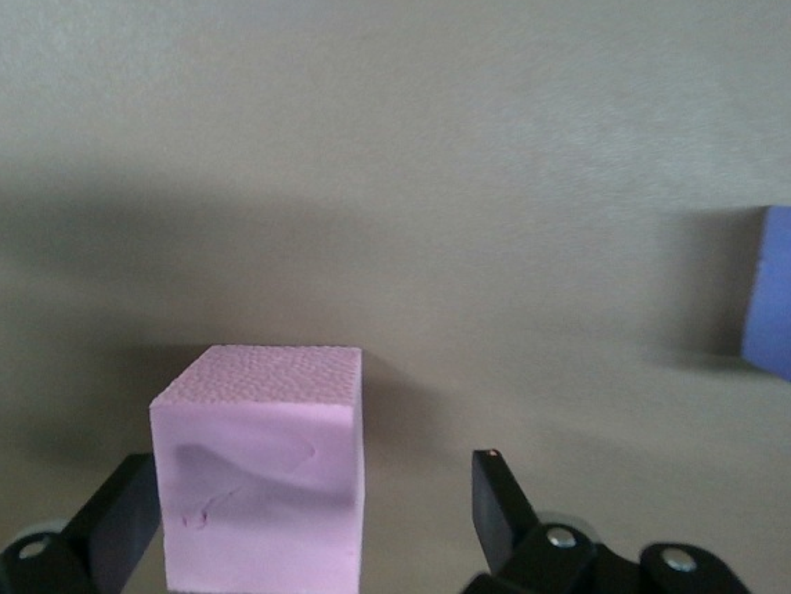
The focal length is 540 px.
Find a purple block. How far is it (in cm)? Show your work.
Pixel: (768, 327)
Edge pixels: (766, 212), (766, 370)
Size in pixels = 370 - 212 = 158 px
True size ≈ 5.7 cm
Depth = focal length * true size / size in pixels = 540 * 5.7 / 158 = 19.5 cm
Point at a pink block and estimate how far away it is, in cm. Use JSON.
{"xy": [257, 427], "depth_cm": 15.4}
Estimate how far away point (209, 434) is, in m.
0.156
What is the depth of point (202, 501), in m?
0.159
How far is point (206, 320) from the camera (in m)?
0.214
